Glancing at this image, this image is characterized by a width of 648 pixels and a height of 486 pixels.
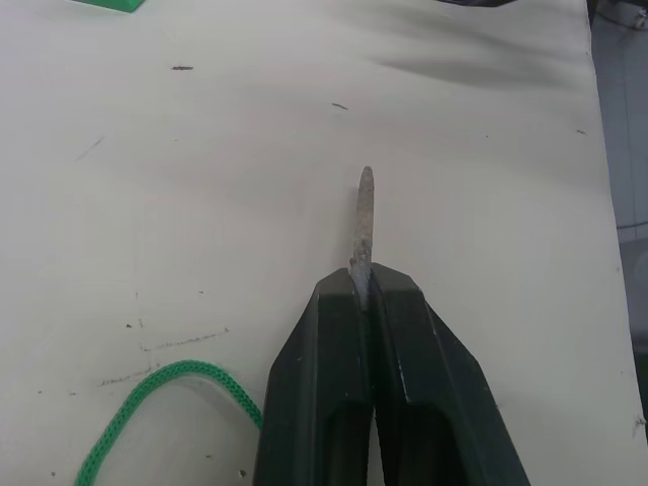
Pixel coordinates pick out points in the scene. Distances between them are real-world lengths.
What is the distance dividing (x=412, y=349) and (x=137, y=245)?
3.16 inches

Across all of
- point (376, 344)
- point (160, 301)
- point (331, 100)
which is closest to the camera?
point (376, 344)

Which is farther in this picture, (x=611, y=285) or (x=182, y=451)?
(x=611, y=285)

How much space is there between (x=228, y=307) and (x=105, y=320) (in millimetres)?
29

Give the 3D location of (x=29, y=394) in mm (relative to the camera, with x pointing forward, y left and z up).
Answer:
(86, 65, -33)

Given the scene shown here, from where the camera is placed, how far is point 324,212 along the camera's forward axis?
0.391 feet

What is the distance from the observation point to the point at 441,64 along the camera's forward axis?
172mm

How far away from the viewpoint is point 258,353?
0.307 ft

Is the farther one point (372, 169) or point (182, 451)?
point (372, 169)

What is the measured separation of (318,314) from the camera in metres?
0.07

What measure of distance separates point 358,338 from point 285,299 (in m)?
0.04

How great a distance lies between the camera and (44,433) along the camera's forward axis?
82 millimetres

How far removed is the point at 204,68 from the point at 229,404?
12.8 cm

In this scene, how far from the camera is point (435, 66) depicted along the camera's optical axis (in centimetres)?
17.1

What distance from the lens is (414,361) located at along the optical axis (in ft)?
0.20

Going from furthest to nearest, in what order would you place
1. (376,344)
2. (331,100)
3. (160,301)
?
(331,100) → (160,301) → (376,344)

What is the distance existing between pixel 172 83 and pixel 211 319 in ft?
0.33

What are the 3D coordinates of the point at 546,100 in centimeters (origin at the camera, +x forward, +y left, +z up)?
(16.7, -9.3, 6.0)

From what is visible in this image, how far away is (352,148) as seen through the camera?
0.446ft

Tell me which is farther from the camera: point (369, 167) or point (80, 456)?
point (369, 167)

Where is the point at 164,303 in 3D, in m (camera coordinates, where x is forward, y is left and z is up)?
(0.099, 0.040, -0.015)

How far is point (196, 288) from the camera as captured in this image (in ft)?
0.34

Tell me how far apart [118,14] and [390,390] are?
0.20m
